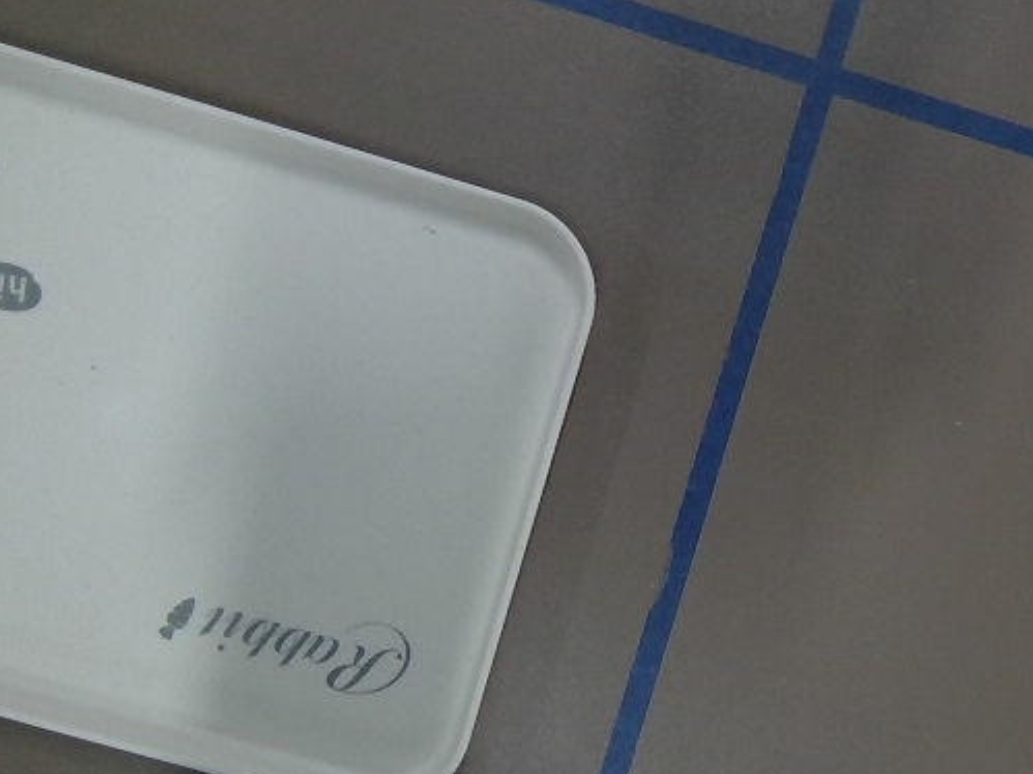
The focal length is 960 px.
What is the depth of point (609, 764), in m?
0.35
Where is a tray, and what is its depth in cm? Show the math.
Pixel: (288, 352)
Endpoints: (125, 747), (305, 138)
Size in pixels = √((305 - 125)² + (747 - 138)²) = 635 px
Actual size ≈ 22.7 cm
Depth = focal length · actual size / size in pixels = 960 · 22.7 / 635 = 34.3 cm
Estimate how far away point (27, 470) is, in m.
0.34
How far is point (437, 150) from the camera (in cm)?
34.6
